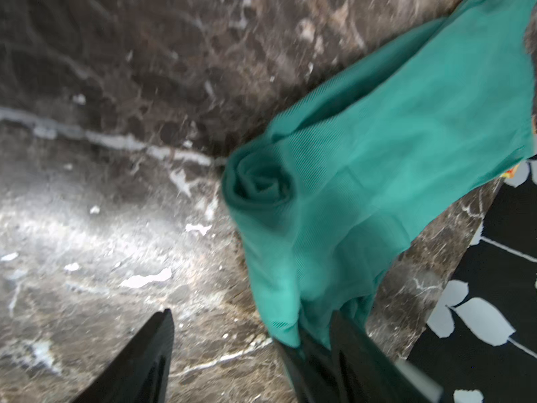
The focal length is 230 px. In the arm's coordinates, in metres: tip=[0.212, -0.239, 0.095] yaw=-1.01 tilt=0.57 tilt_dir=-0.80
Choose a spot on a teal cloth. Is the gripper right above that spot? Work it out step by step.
Teal cloth: pixel (417, 125)
Spot straight below the gripper: (196, 236)
Gap right in the image ≈ 0.212 m
Gap up in the image ≈ 0.065 m
Image right, in the arm's axes = (cos(yaw), sin(yaw)) = (cos(-1.01), sin(-1.01)) = (0.532, -0.847)
Image up, in the arm's axes = (-sin(yaw), cos(yaw)) = (0.847, 0.532)
Move = gap right × image right + gap up × image up = 0.212 × (0.532, -0.847) + 0.065 × (0.847, 0.532) = (0.168, -0.145) m
Target = tip + move = (0.212, -0.239) + (0.168, -0.145) = (0.380, -0.384) m
Length of the move = √(0.168² + (-0.145)²) = 0.222 m
Lined up (within 0.02 m)? 0.222 ≥ 0.02, so no
